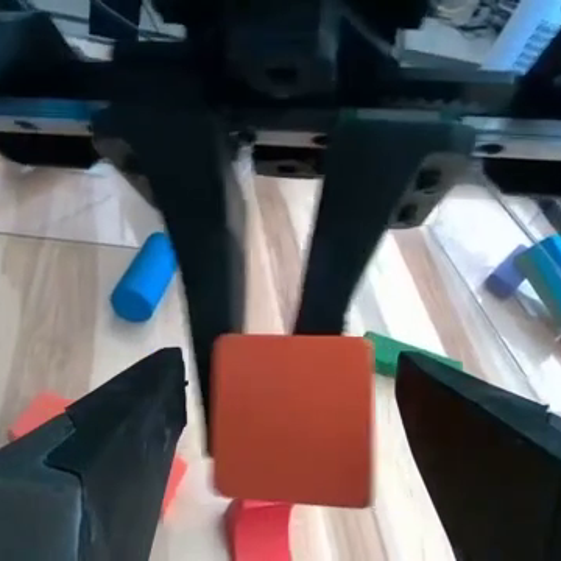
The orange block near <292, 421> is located 1.9 cm from the end effector's fingertips.
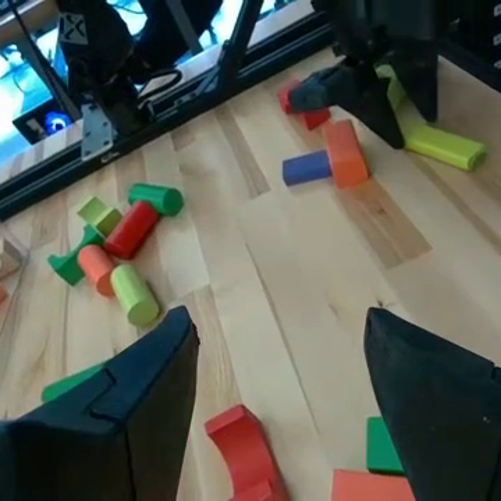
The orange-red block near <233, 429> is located 20.3 cm from the end effector's fingertips.
